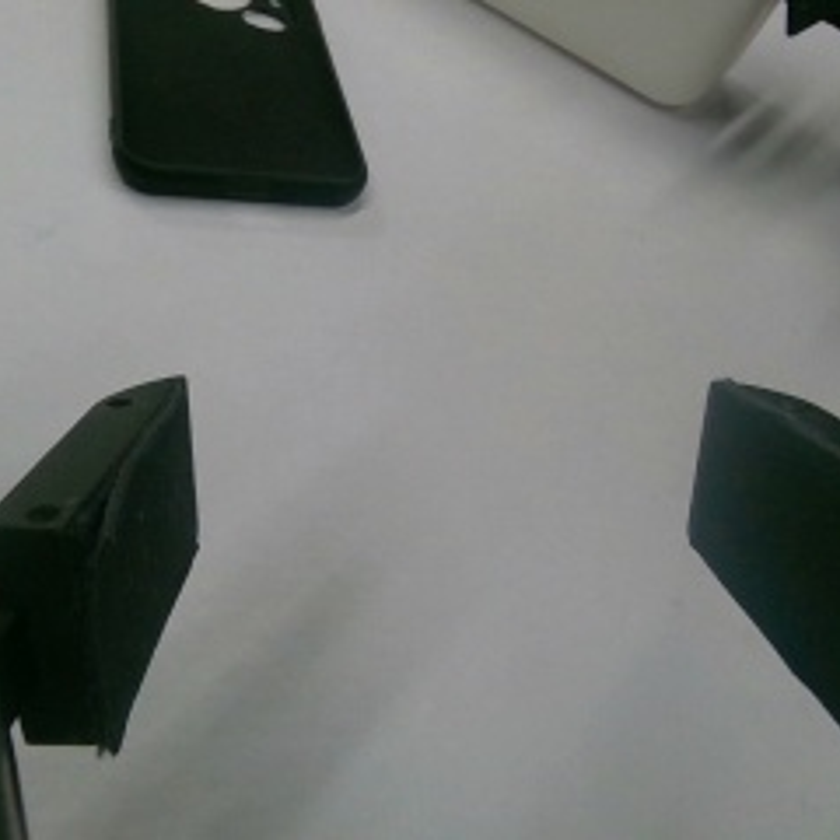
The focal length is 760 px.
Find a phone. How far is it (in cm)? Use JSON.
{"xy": [229, 96], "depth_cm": 25.9}
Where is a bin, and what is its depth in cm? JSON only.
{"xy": [642, 43], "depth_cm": 33.1}
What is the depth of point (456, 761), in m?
0.151
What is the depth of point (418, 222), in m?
0.252
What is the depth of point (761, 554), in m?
0.090
